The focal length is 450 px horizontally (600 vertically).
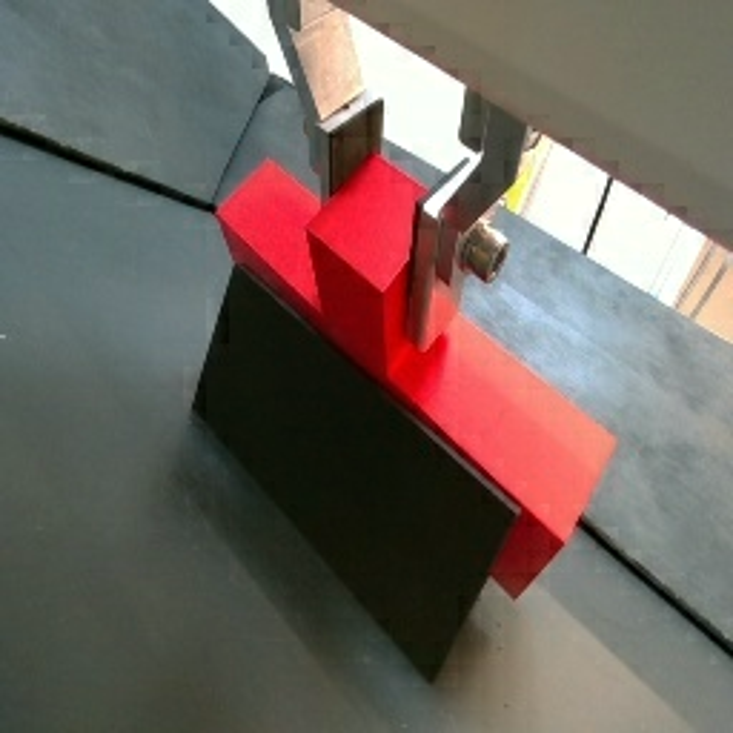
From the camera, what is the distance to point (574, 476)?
12.8 cm

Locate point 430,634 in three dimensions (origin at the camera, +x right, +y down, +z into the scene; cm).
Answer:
(2.2, 6.0, 13.4)

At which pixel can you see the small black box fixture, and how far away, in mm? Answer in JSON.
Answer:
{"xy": [359, 502], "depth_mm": 144}

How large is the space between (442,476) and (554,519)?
3.2 cm

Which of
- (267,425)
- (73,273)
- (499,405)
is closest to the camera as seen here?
(499,405)

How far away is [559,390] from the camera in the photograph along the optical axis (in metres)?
0.369

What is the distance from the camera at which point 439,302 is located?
0.422 feet

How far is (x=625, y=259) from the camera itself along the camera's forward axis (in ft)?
1.611

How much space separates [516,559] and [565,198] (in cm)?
58.8

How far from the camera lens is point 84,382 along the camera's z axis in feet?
0.519

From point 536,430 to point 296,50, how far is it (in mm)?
105

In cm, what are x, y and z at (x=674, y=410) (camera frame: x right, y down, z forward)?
(25.3, 2.5, 35.5)

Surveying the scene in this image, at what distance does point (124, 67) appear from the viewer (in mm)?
416

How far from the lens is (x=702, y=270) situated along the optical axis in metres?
0.448

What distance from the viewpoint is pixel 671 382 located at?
0.367 m

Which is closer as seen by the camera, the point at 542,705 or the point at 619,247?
the point at 542,705

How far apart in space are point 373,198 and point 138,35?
0.426 meters

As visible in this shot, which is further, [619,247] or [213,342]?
[619,247]
